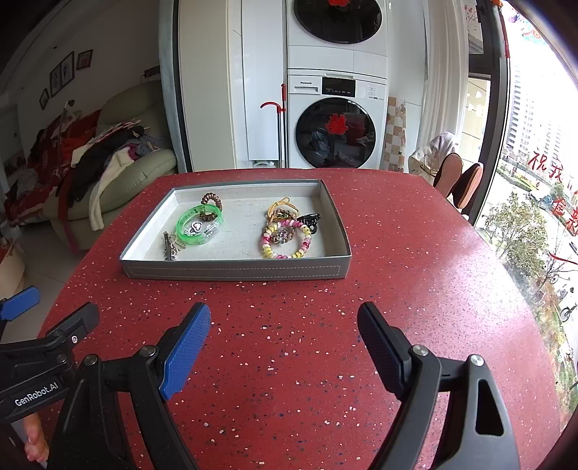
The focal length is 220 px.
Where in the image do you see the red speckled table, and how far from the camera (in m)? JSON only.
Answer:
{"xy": [397, 253], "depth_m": 0.286}

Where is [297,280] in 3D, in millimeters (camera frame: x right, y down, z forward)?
(17, 38, 254)

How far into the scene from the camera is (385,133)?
1.185 metres

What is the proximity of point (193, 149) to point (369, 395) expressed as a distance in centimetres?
124.0

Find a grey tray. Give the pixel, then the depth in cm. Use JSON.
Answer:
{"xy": [235, 272], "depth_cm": 24.2}

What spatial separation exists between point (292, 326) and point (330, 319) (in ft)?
0.130

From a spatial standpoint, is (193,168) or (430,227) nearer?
(430,227)

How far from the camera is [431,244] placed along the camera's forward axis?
0.982ft

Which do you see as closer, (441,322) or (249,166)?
(441,322)

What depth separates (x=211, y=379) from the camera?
16.5cm

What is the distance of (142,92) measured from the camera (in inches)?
41.73

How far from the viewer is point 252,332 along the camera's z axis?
20.4 cm

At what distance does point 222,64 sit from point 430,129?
115.4 centimetres

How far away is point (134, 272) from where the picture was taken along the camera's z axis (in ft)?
0.803

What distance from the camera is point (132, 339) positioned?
18.6cm

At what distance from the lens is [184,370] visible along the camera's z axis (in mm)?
75

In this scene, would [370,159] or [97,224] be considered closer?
[97,224]

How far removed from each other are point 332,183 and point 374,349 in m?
0.430

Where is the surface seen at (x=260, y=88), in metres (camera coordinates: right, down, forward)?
(-0.132, -0.934, 1.070)

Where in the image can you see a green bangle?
(184, 226)
